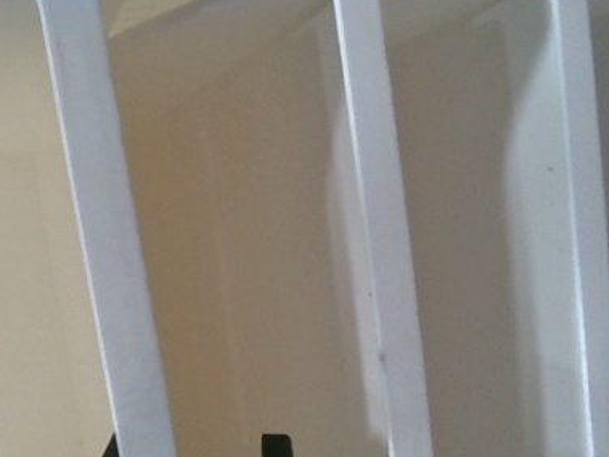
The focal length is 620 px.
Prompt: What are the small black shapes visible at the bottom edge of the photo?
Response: They appear to be the tips of the gripper's own fingers.

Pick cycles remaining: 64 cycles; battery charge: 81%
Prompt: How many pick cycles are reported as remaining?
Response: There are 64 pick cycles remaining.

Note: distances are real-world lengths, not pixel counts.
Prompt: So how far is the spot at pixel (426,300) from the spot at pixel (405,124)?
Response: 2.7 inches

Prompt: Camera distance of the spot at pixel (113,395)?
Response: 4.9 inches

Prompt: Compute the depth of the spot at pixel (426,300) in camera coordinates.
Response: 9.8 inches

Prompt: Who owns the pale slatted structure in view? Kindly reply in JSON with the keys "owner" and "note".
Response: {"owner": null, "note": "The owner cannot be determined from the photo."}

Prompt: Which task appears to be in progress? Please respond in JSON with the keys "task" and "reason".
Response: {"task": null, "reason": "No object is being visibly handled, so the task cannot be determined from this photo."}

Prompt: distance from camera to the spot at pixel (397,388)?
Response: 6.3 inches

